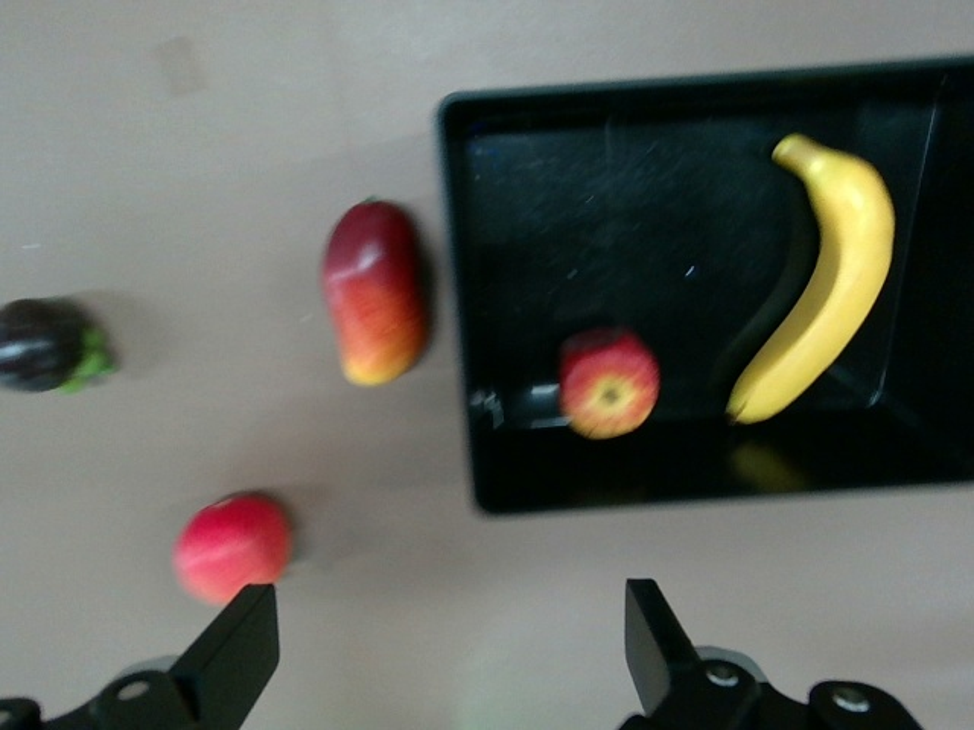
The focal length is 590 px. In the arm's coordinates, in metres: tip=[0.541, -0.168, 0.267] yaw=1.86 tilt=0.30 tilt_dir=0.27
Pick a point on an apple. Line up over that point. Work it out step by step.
Apple: pixel (609, 384)
Going straight down, the gripper lands at: (477, 317)
Error right in the image: about 0.083 m
Error up in the image: about -0.029 m
Image right, in the arm's axes = (cos(yaw), sin(yaw)) = (cos(1.86), sin(1.86)) = (-0.285, 0.958)
Image up, in the arm's axes = (-sin(yaw), cos(yaw)) = (-0.958, -0.285)
Move = error right * image right + error up * image up = 0.083 * (-0.285, 0.958) + (-0.029) * (-0.958, -0.285) = (0.004, 0.088) m
Goal = tip + move = (0.541, -0.168) + (0.004, 0.088) = (0.545, -0.080) m
Distance to move = sqrt(0.004^2 + 0.088^2) = 0.088 m
Lined up already (within 0.02 m)? 0.088 >= 0.02, so no
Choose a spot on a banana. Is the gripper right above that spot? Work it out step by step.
Banana: pixel (830, 297)
Going straight down, the gripper lands at: (477, 317)
Error right in the image: about 0.228 m
Error up in the image: about 0.018 m
Image right, in the arm's axes = (cos(yaw), sin(yaw)) = (cos(1.86), sin(1.86)) = (-0.285, 0.958)
Image up, in the arm's axes = (-sin(yaw), cos(yaw)) = (-0.958, -0.285)
Move = error right * image right + error up * image up = 0.228 * (-0.285, 0.958) + 0.018 * (-0.958, -0.285) = (-0.082, 0.213) m
Goal = tip + move = (0.541, -0.168) + (-0.082, 0.213) = (0.459, 0.045) m
Distance to move = sqrt((-0.082)^2 + 0.213^2) = 0.228 m
Lined up (within 0.02 m)? 0.228 >= 0.02, so no
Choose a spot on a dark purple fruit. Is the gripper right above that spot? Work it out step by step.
Dark purple fruit: pixel (47, 345)
Going straight down, the gripper lands at: (477, 317)
Error right in the image: about -0.279 m
Error up in the image: about -0.001 m
Image right, in the arm's axes = (cos(yaw), sin(yaw)) = (cos(1.86), sin(1.86)) = (-0.285, 0.958)
Image up, in the arm's axes = (-sin(yaw), cos(yaw)) = (-0.958, -0.285)
Move = error right * image right + error up * image up = -0.279 * (-0.285, 0.958) + (-0.001) * (-0.958, -0.285) = (0.080, -0.267) m
Goal = tip + move = (0.541, -0.168) + (0.080, -0.267) = (0.621, -0.435) m
Distance to move = sqrt(0.080^2 + (-0.267)^2) = 0.279 m
Lined up (within 0.02 m)? 0.279 >= 0.02, so no
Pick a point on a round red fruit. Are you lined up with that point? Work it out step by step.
Round red fruit: pixel (233, 548)
Going straight down, the gripper lands at: (477, 317)
Error right in the image: about -0.179 m
Error up in the image: about -0.154 m
Image right, in the arm's axes = (cos(yaw), sin(yaw)) = (cos(1.86), sin(1.86)) = (-0.285, 0.958)
Image up, in the arm's axes = (-sin(yaw), cos(yaw)) = (-0.958, -0.285)
Move = error right * image right + error up * image up = -0.179 * (-0.285, 0.958) + (-0.154) * (-0.958, -0.285) = (0.199, -0.128) m
Goal = tip + move = (0.541, -0.168) + (0.199, -0.128) = (0.740, -0.296) m
Distance to move = sqrt(0.199^2 + (-0.128)^2) = 0.237 m
Lined up (within 0.02 m)? 0.237 >= 0.02, so no
